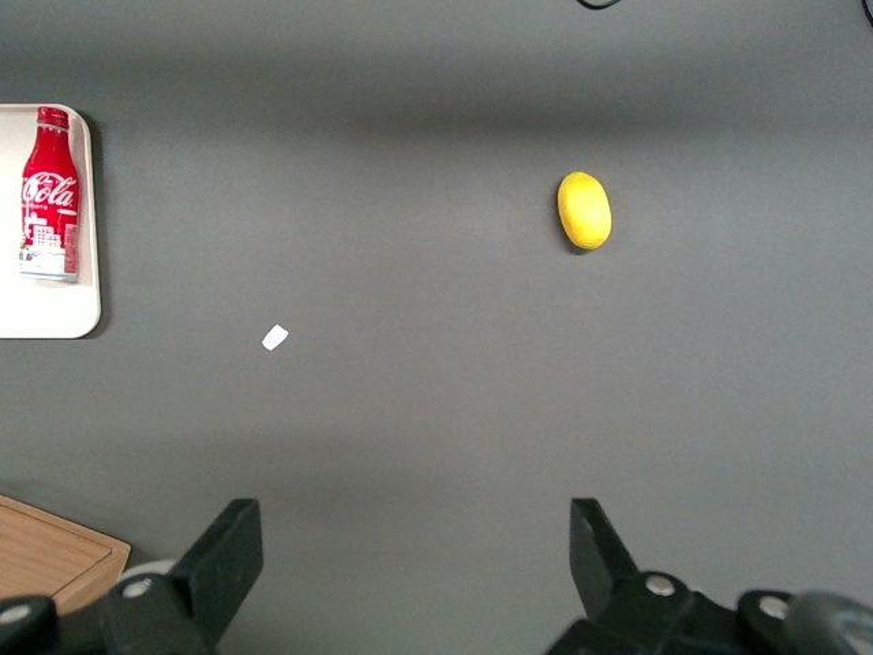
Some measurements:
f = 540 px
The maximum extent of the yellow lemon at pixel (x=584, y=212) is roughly 75 mm.
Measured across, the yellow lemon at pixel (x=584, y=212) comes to 49 mm.
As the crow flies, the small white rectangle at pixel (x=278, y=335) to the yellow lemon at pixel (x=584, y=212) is 338 mm.
